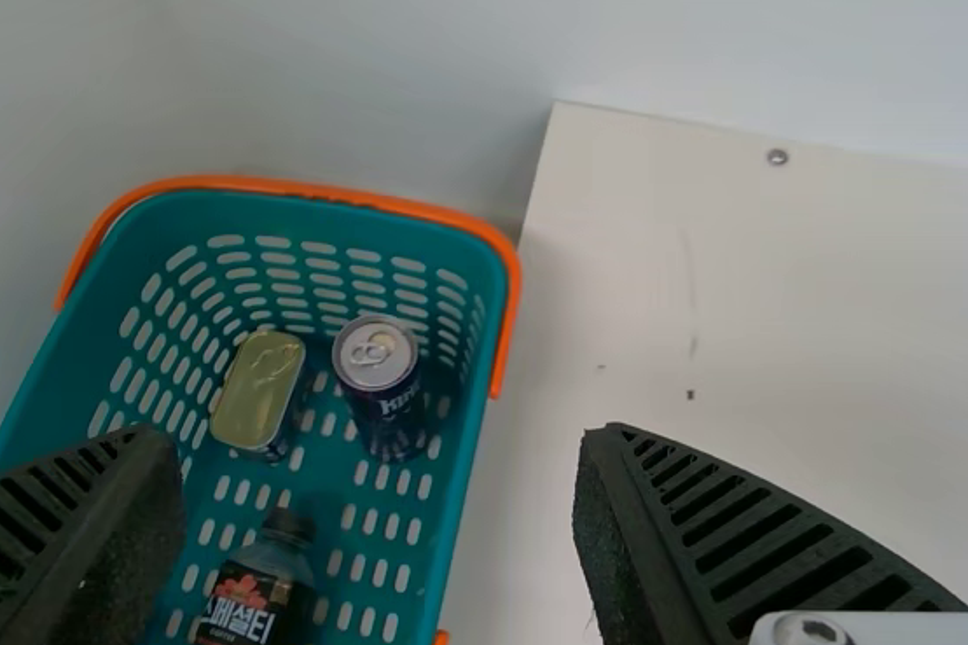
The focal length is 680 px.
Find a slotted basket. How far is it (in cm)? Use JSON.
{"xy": [198, 261], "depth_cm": 50.7}
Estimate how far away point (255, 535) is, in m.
0.550
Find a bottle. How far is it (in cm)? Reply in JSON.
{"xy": [255, 614], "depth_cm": 45.9}
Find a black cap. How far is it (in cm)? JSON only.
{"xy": [282, 523], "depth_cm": 49.7}
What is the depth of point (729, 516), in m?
0.093
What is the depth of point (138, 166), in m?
0.570
